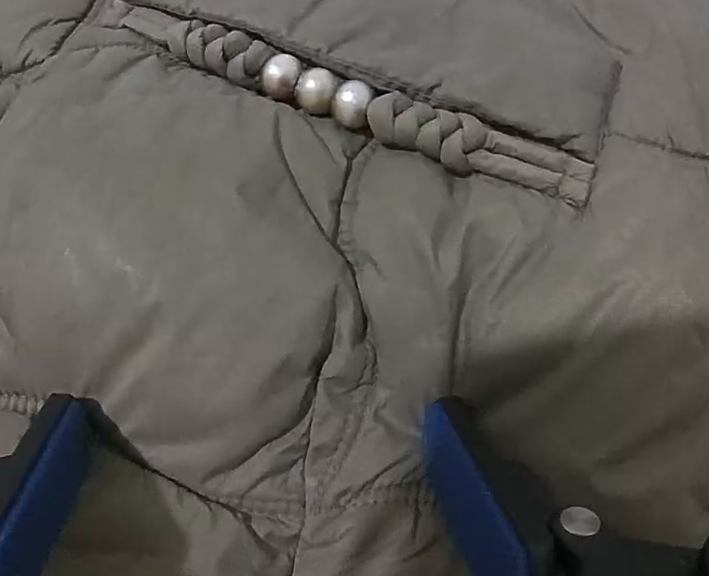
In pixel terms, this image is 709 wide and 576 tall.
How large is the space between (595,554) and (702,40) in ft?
0.497

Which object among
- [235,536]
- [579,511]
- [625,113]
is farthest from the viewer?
[625,113]

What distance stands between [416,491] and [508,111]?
84mm

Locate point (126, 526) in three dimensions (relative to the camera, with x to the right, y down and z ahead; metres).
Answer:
(-0.043, 0.047, 0.099)

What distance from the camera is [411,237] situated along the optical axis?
0.374 feet

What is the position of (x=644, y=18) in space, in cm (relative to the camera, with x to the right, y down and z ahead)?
(9.2, -7.8, 14.4)

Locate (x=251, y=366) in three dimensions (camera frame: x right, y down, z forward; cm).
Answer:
(-1.9, 1.5, 10.6)

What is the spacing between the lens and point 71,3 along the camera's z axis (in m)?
0.145

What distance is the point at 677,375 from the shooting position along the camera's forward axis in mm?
102

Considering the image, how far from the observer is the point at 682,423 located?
0.100 m

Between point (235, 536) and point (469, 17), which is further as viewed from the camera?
point (469, 17)

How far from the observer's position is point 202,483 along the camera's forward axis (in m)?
0.102

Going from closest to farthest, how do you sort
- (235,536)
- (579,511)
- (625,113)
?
(579,511) → (235,536) → (625,113)

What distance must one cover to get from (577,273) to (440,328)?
0.030m

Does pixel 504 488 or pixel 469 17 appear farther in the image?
pixel 469 17

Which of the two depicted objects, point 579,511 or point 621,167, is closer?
point 579,511

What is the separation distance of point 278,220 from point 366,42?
0.174 ft

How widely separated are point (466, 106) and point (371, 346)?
0.192ft

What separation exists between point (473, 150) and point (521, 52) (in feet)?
0.115

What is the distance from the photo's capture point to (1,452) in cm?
9.9

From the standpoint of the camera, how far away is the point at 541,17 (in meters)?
0.141

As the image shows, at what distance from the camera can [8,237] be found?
0.112m

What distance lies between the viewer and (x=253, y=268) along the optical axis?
4.33 inches
